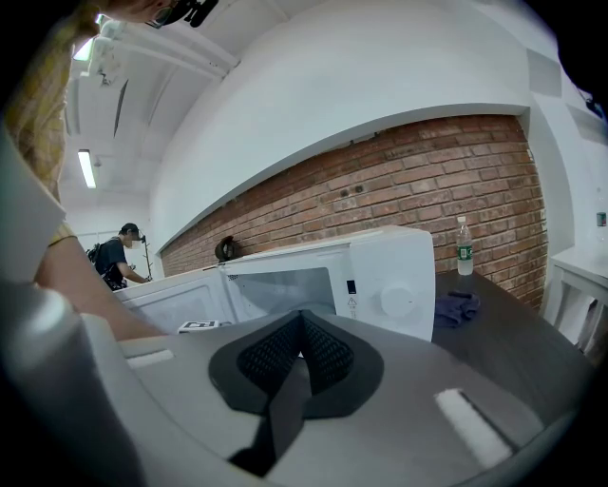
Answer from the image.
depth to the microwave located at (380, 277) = 15.7 cm
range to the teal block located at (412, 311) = Not in this picture
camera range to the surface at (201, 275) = 30.0 cm
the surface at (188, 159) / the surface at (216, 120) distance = 59.1 cm
